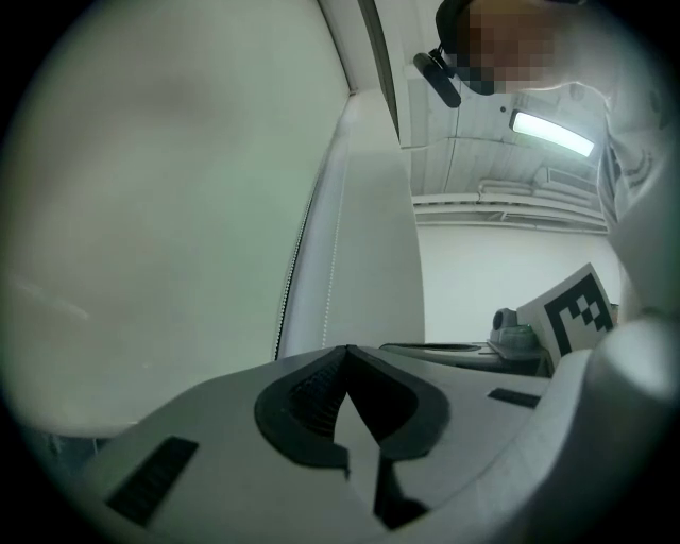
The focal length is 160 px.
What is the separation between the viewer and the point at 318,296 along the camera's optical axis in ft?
0.866

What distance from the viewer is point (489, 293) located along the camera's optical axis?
137.7 centimetres

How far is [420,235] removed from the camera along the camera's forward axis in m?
1.910

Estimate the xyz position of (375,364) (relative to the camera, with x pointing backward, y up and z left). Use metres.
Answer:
(-0.078, -0.051, -0.018)

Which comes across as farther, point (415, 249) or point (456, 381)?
point (415, 249)

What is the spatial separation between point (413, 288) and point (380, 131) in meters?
0.525

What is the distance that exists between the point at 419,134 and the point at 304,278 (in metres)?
1.768

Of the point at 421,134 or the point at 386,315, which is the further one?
the point at 421,134

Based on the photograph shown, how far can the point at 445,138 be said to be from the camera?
1.135 m

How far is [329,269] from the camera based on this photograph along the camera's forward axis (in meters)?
0.277

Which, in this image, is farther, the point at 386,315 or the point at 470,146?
the point at 470,146

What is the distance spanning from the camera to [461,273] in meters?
1.570

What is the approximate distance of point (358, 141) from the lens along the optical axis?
42.2 centimetres

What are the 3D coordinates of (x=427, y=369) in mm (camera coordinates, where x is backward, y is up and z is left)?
(-68, -50, -43)

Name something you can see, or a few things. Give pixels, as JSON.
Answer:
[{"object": "chain", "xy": [286, 303]}, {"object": "blind", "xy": [158, 213]}]

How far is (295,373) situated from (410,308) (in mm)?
186

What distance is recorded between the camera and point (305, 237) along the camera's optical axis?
1.062 ft

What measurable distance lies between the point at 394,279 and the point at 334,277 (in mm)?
98
